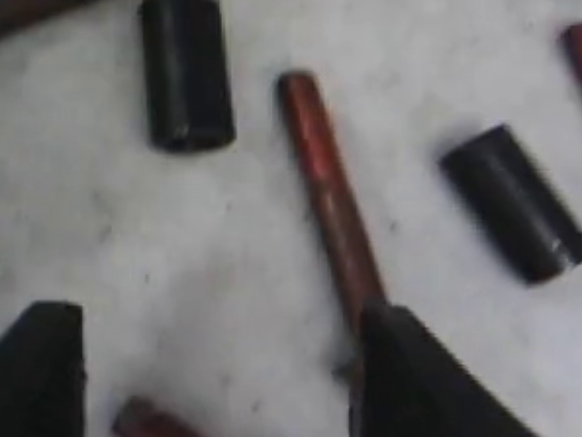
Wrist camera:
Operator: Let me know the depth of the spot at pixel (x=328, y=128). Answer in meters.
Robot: 0.207
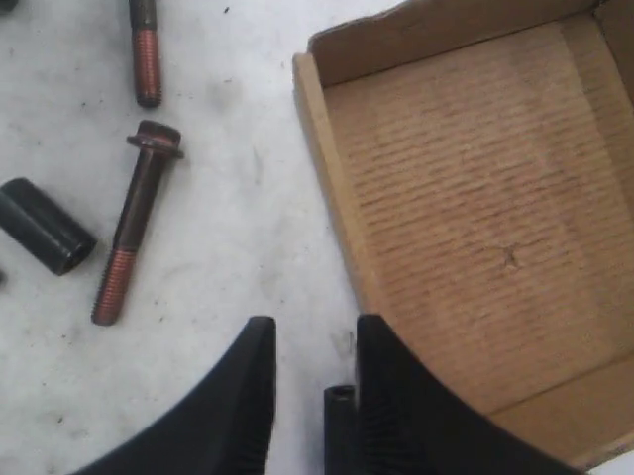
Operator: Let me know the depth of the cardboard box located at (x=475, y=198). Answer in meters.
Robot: 0.202
